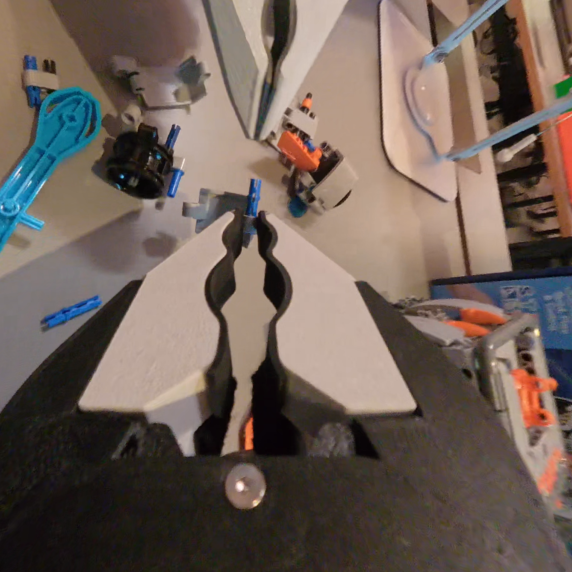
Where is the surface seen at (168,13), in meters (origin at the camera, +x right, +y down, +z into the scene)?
(-0.077, -0.176, 0.194)

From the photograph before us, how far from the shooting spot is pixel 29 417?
60mm

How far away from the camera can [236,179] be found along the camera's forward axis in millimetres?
225

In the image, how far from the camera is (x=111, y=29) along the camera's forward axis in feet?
0.554

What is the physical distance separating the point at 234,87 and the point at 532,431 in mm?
236

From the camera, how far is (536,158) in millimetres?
1920

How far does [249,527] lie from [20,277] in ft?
0.487

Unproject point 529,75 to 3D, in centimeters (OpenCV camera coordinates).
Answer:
(99.5, -89.1, 146.1)

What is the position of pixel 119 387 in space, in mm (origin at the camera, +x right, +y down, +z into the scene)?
(-33, 19, 66)

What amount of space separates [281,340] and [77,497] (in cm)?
4.5

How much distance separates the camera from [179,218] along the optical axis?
19.4cm

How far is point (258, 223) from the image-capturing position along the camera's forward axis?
124 mm

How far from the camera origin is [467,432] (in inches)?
2.67

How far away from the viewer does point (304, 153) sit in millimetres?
233

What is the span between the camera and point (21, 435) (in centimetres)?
5.7

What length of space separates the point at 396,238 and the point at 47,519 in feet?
1.161
